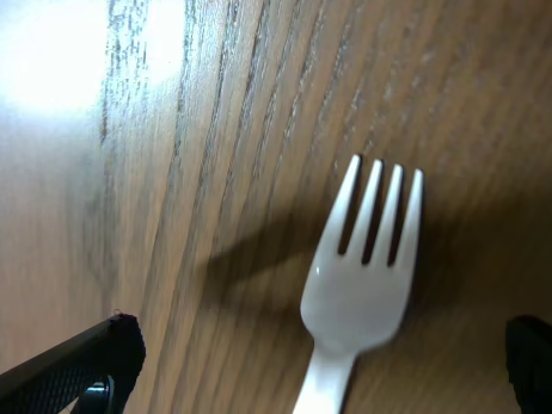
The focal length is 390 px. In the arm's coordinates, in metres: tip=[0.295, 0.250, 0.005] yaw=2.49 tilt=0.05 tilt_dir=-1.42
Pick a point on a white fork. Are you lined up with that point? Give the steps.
White fork: at (359, 282)
Going straight down, the gripper lands at: (315, 303)
Offset right in the picture ≈ 0.012 m
Offset up in the picture ≈ 0.008 m
Picture right, in the arm's axes = (cos(yaw), sin(yaw)) = (cos(2.49), sin(2.49)) = (-0.795, 0.606)
Picture up, in the arm's axes = (-sin(yaw), cos(yaw)) = (-0.606, -0.795)
Move = offset right × picture right + offset up × picture up = 0.012 × (-0.795, 0.606) + 0.008 × (-0.606, -0.795) = (-0.014, 0.001) m
New position = tip + move = (0.295, 0.250) + (-0.014, 0.001) = (0.281, 0.251) m
Distance to move = √((-0.014)² + 0.001²) = 0.014 m
Lined up (within 0.02 m)? 0.014 < 0.02, so yes
